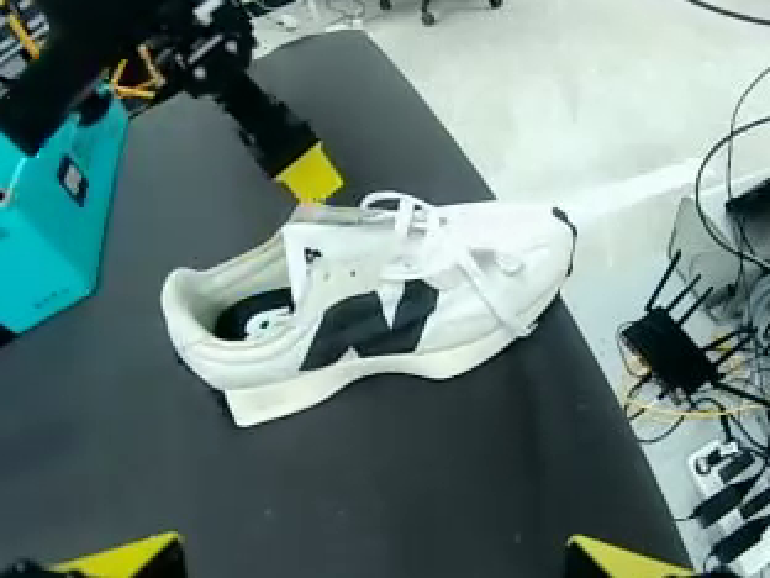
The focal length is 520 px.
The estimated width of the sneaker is 118mm.
